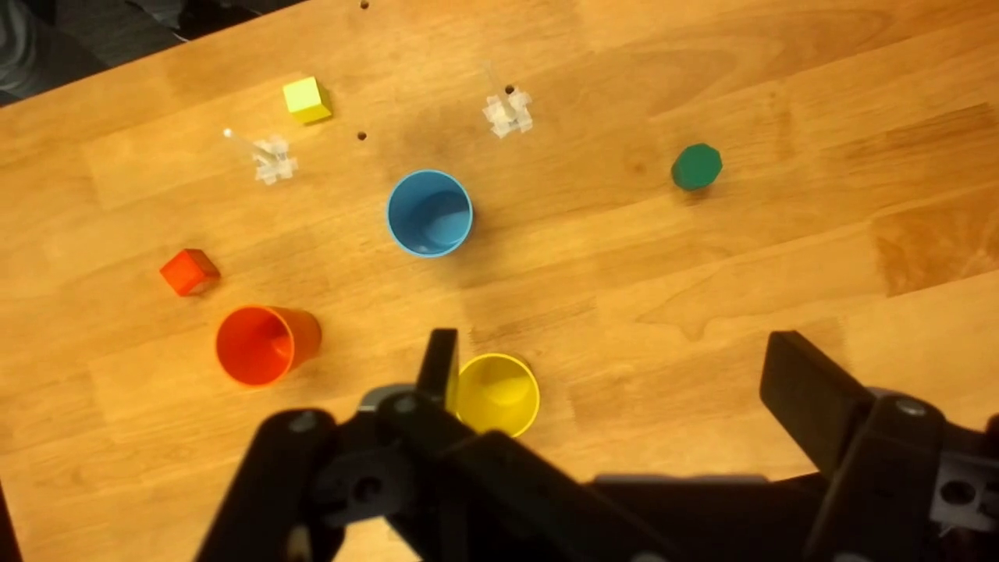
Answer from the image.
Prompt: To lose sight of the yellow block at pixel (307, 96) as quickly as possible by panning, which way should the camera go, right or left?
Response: Right.

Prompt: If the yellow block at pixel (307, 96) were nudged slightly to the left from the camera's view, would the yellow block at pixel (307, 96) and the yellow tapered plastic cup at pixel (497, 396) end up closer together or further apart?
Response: Further apart.

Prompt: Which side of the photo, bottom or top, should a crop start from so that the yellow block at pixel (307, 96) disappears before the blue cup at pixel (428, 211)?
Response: Top.

